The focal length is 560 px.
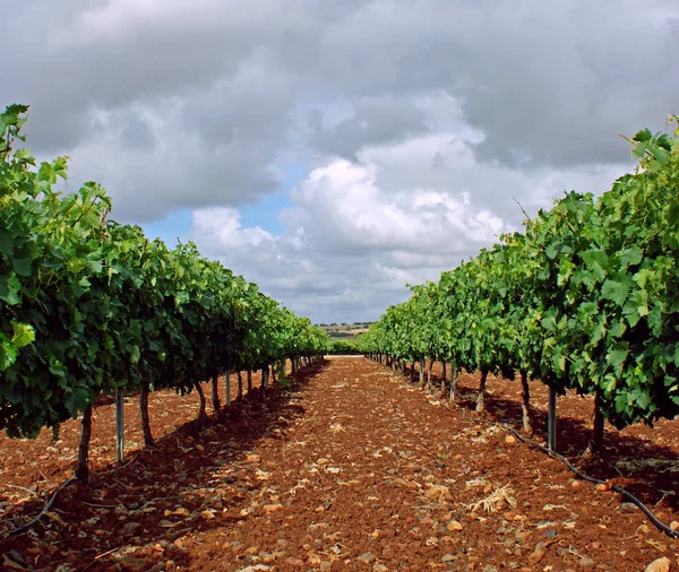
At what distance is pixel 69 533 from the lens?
655 cm

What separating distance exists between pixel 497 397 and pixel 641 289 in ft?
47.1

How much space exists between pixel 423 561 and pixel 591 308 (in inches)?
150

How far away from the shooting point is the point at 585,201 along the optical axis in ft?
27.6

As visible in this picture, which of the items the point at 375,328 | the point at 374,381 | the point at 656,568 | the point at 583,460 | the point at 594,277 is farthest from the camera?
the point at 375,328

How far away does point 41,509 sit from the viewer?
720cm

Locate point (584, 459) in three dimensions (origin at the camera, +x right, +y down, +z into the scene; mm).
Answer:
(3889, 2758, 8867)

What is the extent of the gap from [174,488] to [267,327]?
12.2 meters

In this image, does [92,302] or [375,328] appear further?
[375,328]

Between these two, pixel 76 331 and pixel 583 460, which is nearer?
pixel 76 331

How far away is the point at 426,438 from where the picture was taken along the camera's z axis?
39.9 ft

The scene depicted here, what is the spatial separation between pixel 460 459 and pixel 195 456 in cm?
489

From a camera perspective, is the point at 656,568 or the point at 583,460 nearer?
the point at 656,568

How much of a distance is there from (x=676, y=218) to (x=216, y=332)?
35.1 feet

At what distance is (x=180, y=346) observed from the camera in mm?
10969

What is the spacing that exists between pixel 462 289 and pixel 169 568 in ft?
36.8

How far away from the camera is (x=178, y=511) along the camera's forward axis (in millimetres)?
7262

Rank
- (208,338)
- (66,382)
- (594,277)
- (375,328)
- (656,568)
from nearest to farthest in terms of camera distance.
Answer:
(656,568) → (66,382) → (594,277) → (208,338) → (375,328)

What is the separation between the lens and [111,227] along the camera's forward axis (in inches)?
348

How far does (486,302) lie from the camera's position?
41.4 feet

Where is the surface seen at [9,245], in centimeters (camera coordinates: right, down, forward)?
(-288, -35, 487)

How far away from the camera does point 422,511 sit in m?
7.14

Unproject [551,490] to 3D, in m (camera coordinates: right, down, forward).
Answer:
(2.99, 2.87, 7.86)
